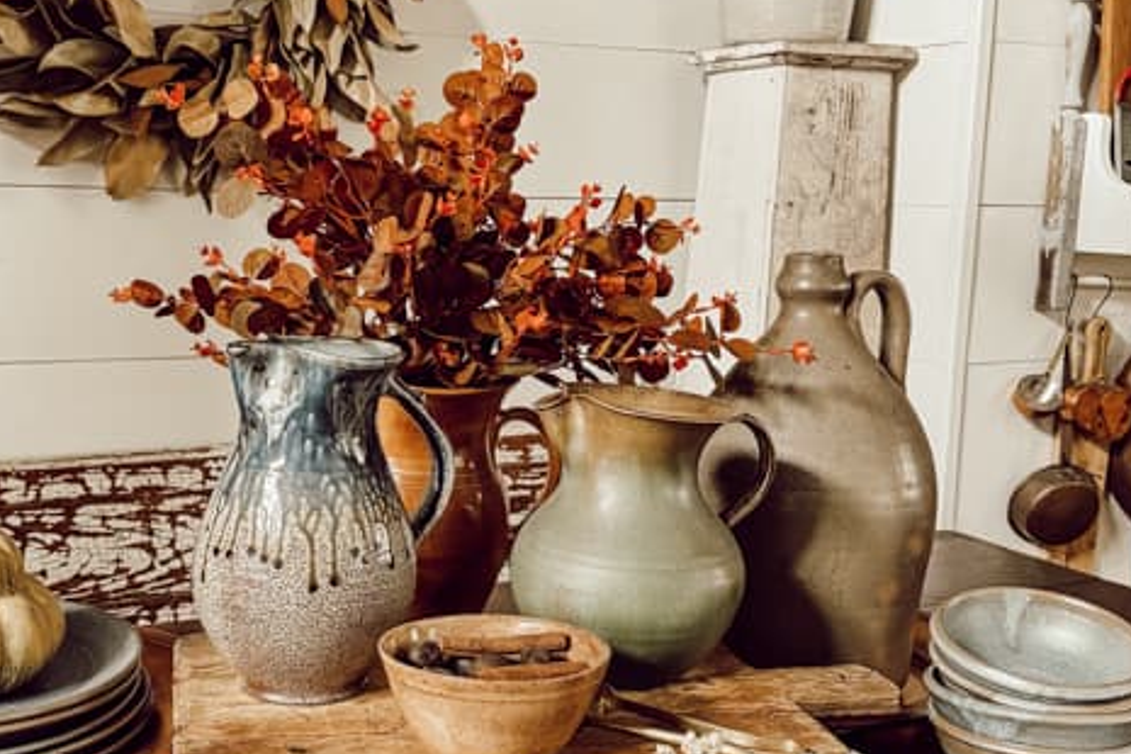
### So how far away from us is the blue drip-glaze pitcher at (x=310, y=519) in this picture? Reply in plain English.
The distance from the camera to the blue drip-glaze pitcher at (x=310, y=519) is 1.26 m.

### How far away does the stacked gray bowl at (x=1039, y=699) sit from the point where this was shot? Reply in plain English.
In camera coordinates, the stacked gray bowl at (x=1039, y=699) has a depth of 1.32 m.

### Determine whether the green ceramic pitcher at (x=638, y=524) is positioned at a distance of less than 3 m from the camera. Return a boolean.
true

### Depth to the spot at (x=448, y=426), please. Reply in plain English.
The camera depth at the spot at (x=448, y=426) is 1.40 m.

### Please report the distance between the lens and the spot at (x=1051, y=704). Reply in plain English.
Along the camera's viewing axis, the spot at (x=1051, y=704) is 1.32 m out.

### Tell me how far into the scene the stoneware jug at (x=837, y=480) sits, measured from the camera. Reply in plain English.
The depth of the stoneware jug at (x=837, y=480) is 1.43 m.

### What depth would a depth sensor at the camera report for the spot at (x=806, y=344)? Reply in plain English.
The spot at (x=806, y=344) appears at a camera distance of 1.46 m.

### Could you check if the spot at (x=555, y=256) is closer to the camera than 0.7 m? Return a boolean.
false

